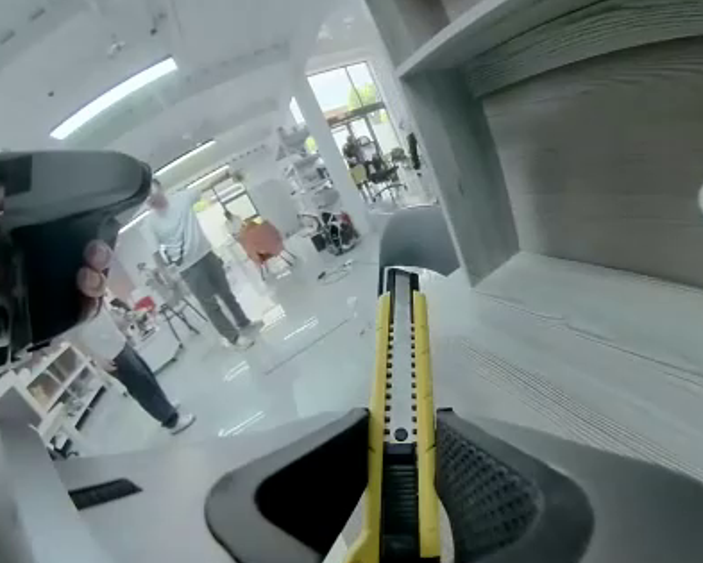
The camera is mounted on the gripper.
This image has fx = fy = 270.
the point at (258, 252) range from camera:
4.158 m
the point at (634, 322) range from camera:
0.191 m
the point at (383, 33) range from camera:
0.269 m
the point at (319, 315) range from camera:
2.395 m
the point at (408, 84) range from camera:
0.293 m
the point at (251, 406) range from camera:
1.765 m
